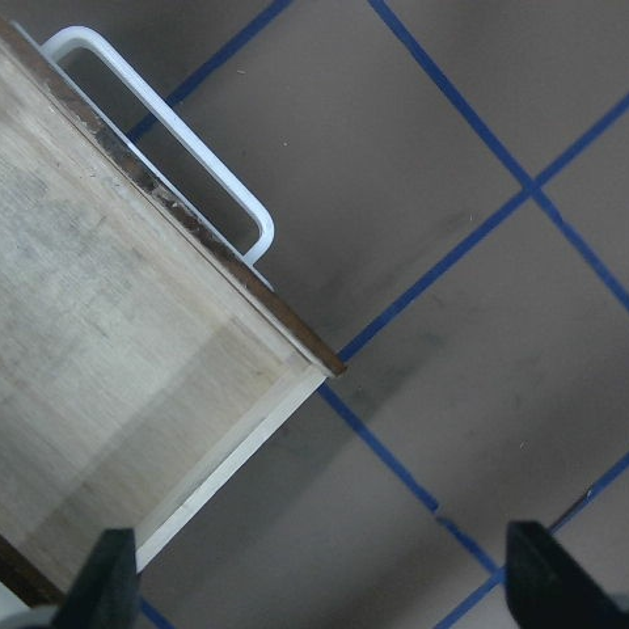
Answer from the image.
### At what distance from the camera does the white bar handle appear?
341 mm.

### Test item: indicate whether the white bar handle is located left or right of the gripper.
Left.

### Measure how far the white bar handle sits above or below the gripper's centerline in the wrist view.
Up by 197 mm.

